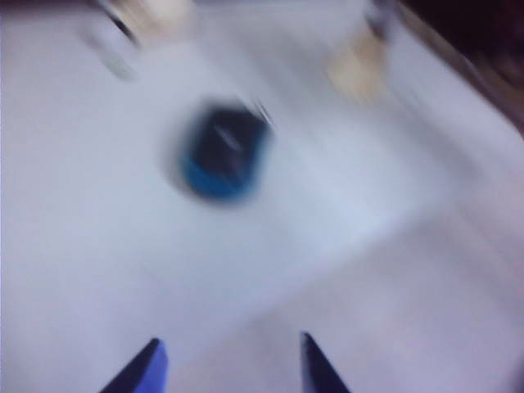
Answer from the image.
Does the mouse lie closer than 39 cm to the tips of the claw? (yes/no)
Yes.
